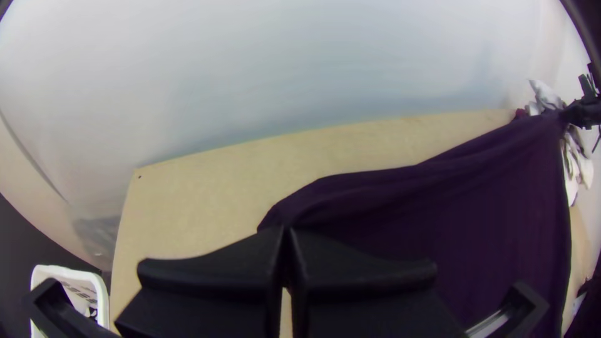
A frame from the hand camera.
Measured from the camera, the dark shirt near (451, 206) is 26.1 centimeters away.
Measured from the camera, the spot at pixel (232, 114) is 36.4 centimeters away.
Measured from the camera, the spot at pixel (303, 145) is 37.1 centimeters away.
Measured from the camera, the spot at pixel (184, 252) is 27.0 centimeters away.
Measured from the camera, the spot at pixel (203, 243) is 27.7 centimeters away.
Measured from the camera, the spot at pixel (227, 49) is 27.6 centimeters away.
